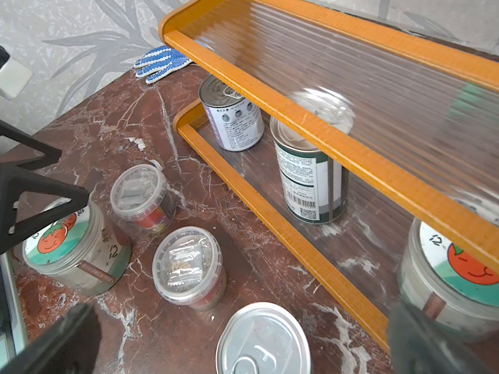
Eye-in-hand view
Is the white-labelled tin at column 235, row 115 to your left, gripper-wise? Yes.
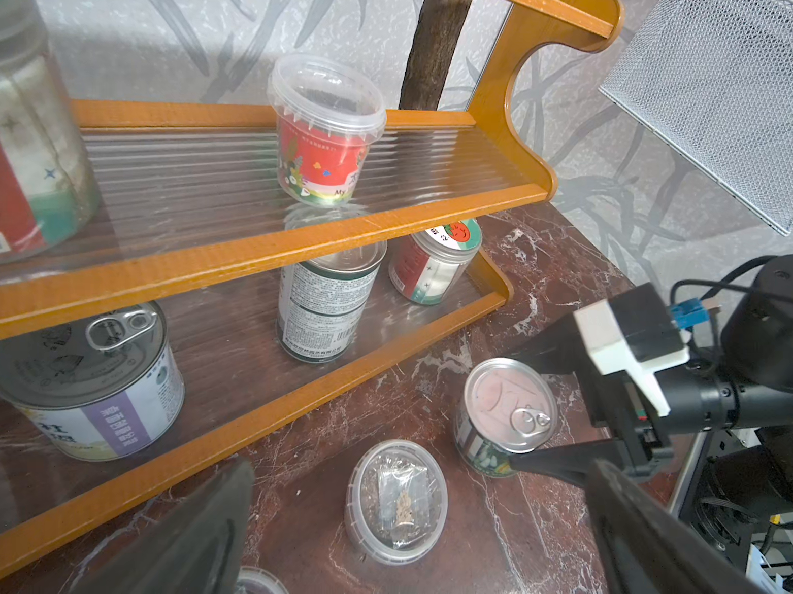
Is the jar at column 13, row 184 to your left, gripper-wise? Yes.
